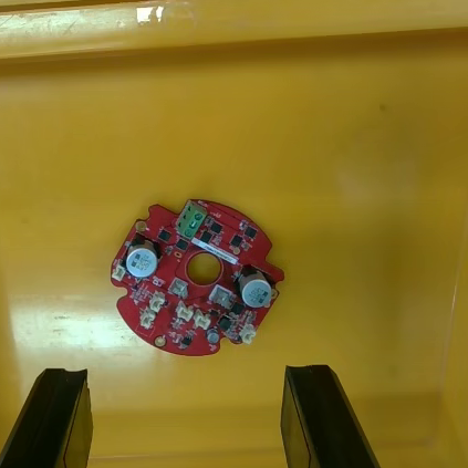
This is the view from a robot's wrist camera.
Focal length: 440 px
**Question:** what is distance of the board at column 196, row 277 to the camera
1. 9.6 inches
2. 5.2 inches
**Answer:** 1

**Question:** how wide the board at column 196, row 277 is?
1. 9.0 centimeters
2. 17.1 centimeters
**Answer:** 1

